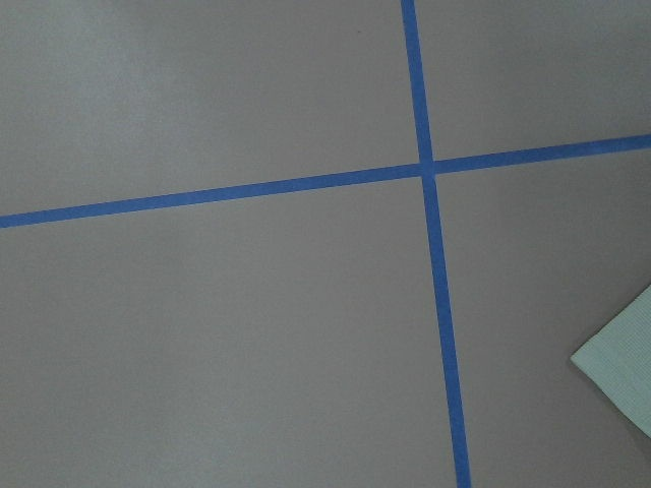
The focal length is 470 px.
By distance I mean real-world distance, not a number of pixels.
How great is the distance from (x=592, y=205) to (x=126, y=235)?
0.35m

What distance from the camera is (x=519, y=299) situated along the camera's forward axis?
335mm

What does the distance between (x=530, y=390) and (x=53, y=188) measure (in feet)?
1.31

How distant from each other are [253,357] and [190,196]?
13.4 cm

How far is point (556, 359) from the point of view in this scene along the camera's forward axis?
32.9 cm

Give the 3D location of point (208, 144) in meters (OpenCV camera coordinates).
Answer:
(-0.093, -0.080, 0.373)

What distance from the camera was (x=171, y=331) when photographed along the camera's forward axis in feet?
1.21

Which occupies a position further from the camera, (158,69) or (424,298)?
(158,69)

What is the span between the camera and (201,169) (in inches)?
14.64

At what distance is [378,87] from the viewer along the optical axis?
358 mm

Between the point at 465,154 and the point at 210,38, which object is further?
the point at 210,38

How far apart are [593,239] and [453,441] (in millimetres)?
173

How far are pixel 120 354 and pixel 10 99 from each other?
23.6 cm

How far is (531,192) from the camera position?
33.8 cm

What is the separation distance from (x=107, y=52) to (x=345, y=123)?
20.8cm

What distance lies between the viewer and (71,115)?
38.9 centimetres

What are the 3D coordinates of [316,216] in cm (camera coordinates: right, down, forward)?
(-0.7, -2.3, 35.8)

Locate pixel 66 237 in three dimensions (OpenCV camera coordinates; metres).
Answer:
(-0.210, -0.008, 0.383)

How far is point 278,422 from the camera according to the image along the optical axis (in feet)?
1.16

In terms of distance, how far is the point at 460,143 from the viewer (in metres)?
0.35

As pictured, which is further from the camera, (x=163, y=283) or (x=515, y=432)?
(x=163, y=283)
